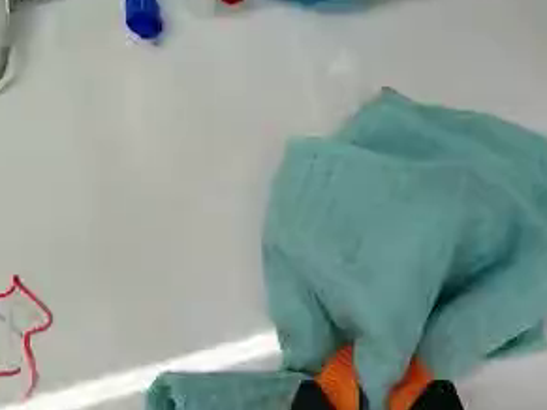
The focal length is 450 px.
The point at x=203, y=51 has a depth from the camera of 0.286m.
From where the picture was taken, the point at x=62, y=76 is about 0.298m away.
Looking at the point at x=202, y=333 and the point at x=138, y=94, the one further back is the point at x=138, y=94.
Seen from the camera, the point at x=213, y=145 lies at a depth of 0.262m.
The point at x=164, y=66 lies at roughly 0.287m from the camera.
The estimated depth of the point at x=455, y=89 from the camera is 0.245m.
